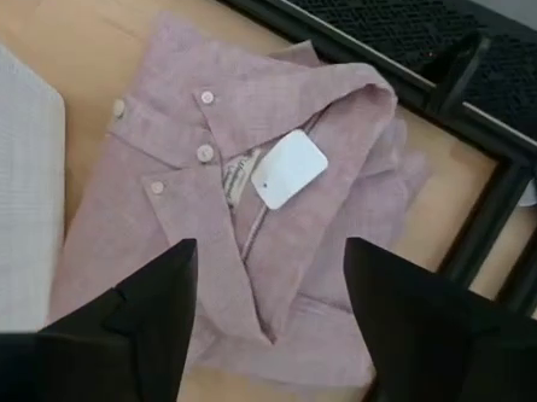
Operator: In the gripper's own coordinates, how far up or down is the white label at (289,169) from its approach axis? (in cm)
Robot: The TCP, moving up or down in the end effector's frame to center on the white label at (289,169), needs to go 2.4 cm down.
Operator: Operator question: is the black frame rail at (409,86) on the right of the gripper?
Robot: Yes
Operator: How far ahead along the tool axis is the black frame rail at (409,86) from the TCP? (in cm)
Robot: The forward offset of the black frame rail at (409,86) from the gripper's fingertips along the gripper's axis is 23.7 cm.
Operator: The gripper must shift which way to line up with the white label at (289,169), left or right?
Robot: Aligning the TCP with the white label at (289,169) requires a shift to the right.
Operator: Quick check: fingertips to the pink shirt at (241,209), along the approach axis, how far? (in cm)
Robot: Along the gripper's pointing direction, the pink shirt at (241,209) lies ahead of the fingertips by 15.7 cm.
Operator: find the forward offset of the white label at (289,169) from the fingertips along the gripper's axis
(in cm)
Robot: The forward distance from the fingertips along the approach axis to the white label at (289,169) is 15.1 cm.
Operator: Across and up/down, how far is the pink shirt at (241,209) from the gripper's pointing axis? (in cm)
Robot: In the end effector's frame, pointing the fingers straight at the pink shirt at (241,209) calls for a shift of 0.4 cm left and 5.6 cm down.
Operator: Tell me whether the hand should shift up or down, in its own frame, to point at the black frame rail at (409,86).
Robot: For pointing at the black frame rail at (409,86), the required vertical shift in the tool frame is up.
